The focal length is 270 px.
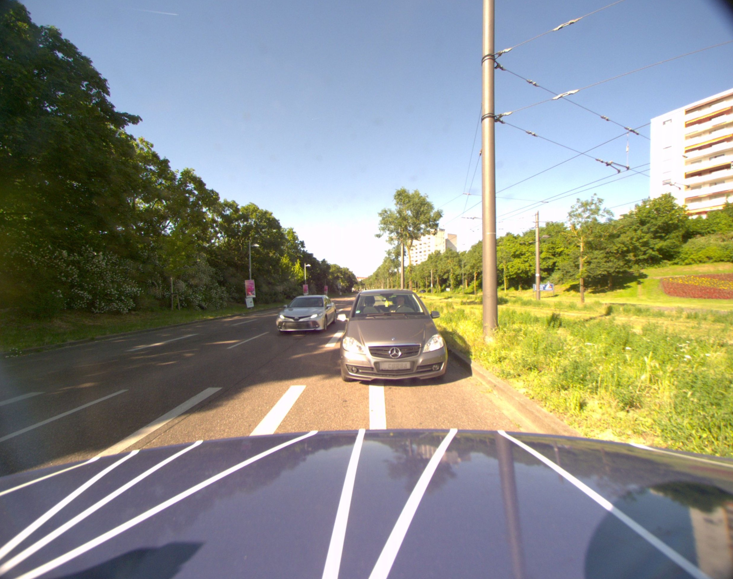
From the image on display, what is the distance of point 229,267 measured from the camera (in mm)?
28280

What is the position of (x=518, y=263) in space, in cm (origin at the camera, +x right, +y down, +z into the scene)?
(2577, -433, 4660)

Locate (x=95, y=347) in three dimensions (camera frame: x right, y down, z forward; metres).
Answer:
(-9.59, 2.06, 9.39)

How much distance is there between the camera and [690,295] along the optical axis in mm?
27825

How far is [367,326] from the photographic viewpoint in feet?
15.9

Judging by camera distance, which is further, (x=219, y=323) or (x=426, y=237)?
(x=426, y=237)

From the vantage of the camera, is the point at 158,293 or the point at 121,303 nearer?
the point at 121,303

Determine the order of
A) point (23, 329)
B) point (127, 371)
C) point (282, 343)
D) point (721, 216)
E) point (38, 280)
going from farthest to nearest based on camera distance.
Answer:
point (721, 216)
point (38, 280)
point (23, 329)
point (282, 343)
point (127, 371)

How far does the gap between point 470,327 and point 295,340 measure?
5.91 m

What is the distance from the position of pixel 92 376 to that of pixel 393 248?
29029mm

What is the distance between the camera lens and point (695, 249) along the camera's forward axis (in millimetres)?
34623

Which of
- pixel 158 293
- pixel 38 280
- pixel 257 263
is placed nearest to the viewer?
pixel 38 280

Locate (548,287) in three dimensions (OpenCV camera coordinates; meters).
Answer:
(25.77, -0.27, 39.01)

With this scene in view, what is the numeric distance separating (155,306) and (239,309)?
24.0ft

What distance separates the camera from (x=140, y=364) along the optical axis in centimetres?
684

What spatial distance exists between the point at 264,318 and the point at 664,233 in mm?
49062

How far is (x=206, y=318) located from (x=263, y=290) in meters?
17.1

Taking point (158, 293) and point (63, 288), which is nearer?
point (63, 288)

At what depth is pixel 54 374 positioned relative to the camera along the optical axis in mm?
6103

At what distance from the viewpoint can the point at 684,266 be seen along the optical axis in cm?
3479

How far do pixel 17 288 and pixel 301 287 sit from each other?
142 feet

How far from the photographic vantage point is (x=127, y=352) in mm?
8325

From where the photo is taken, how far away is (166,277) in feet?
65.9
